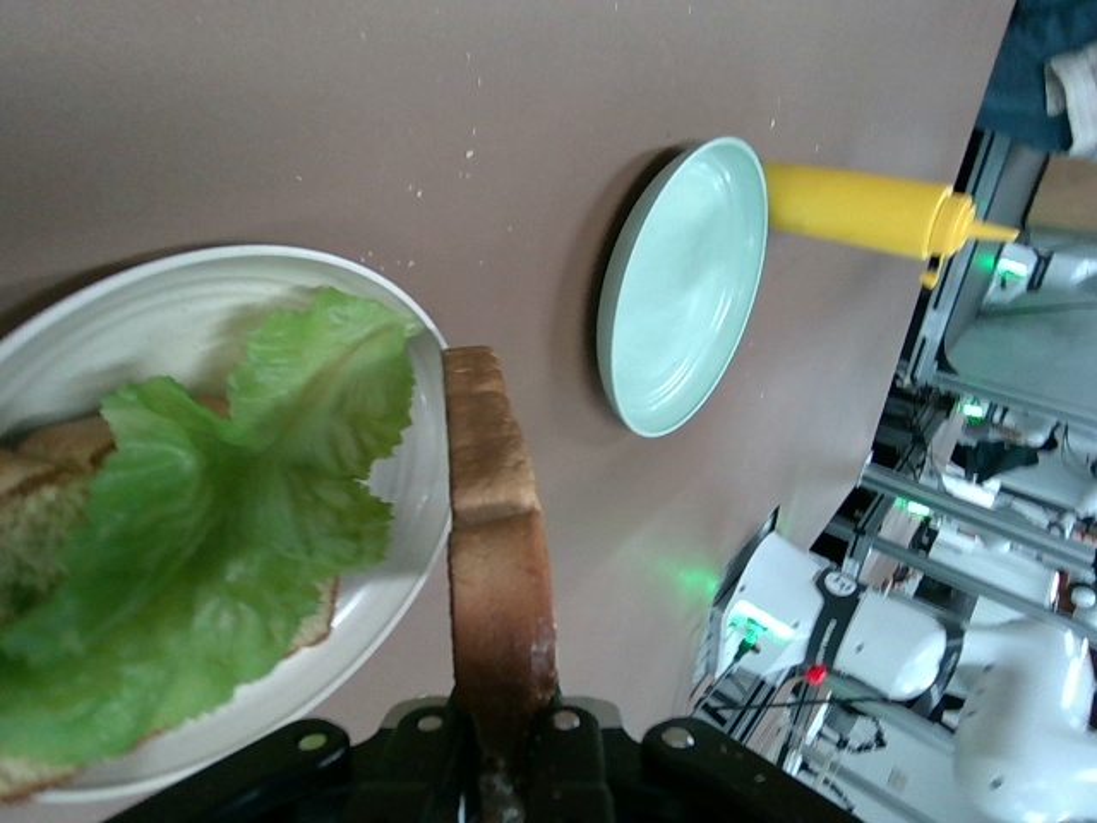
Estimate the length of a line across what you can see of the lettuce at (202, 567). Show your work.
Physical size: about 16.7 cm
Endpoints: (117, 755), (329, 290)
Size in pixels = sqrt((329 - 117)^2 + (755 - 290)^2) = 511 px
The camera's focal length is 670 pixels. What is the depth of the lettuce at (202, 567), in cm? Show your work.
Distance = focal length * physical size / size in pixels = 670 * 16.7 / 511 = 21.9 cm
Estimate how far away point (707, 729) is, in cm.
11.3
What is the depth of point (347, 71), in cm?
23.4
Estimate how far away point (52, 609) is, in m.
0.176
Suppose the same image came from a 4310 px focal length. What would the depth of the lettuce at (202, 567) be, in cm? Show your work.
Distance = focal length * physical size / size in pixels = 4310 * 16.7 / 511 = 140.9 cm
